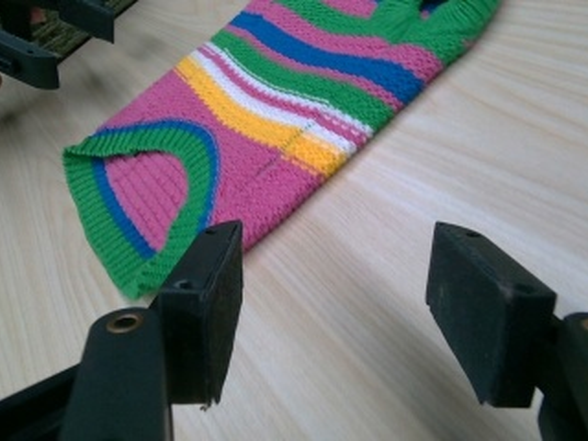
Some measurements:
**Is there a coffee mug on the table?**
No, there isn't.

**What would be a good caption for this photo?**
A brightly striped knitted garment lies on a pale wooden surface in front of a black gripper.

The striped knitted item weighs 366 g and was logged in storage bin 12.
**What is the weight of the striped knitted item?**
366 g

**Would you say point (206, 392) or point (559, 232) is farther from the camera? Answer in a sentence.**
Depth comparison of point (206, 392) and point (559, 232): the farther is point (559, 232).

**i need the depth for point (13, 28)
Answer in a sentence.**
The distance from the camera to point (13, 28) is 29.4 cm.

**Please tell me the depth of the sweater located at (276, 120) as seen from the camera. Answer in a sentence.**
Measured from the camera, the sweater located at (276, 120) is 20.4 cm away.

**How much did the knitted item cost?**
The photo doesn't show what the knitted item cost, so I can't tell.

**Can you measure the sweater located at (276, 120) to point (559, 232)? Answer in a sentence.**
Going straight from the sweater located at (276, 120) to point (559, 232) covers 13.3 cm.

